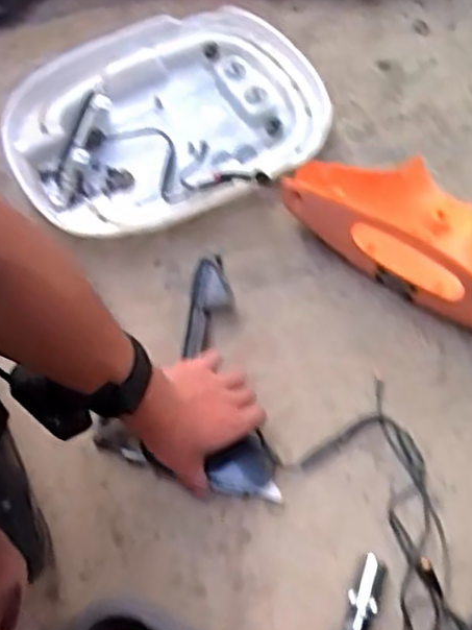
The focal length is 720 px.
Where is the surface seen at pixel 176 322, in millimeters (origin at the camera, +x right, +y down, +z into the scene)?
(-60, 7, 742)

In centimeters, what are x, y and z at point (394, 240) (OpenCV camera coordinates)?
(15.2, -7.2, 68.3)

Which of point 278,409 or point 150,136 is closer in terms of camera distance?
point 278,409

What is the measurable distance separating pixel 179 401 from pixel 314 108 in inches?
15.81

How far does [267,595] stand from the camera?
64.8 centimetres

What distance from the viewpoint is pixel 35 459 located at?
2.245 ft

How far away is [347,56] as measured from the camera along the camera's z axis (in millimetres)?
879

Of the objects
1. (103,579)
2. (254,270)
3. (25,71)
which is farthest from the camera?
(25,71)

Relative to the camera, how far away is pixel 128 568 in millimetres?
664

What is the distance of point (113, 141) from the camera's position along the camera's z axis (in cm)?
80.4

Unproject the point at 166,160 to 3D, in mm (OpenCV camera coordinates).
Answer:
(-77, -171, 791)

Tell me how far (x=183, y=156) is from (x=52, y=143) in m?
0.146

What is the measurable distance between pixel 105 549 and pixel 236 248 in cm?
32.8

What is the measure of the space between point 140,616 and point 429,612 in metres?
0.247

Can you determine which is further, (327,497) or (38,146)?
(38,146)

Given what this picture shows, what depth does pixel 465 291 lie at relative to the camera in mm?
672

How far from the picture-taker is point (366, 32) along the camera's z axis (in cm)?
89.7

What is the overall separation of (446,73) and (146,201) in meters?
0.414

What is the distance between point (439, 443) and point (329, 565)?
0.158 meters

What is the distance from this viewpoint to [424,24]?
0.873 meters

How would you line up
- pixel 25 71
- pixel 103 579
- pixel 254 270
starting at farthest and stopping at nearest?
pixel 25 71 → pixel 254 270 → pixel 103 579

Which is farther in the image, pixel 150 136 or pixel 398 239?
pixel 150 136

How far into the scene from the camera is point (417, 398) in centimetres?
71.1
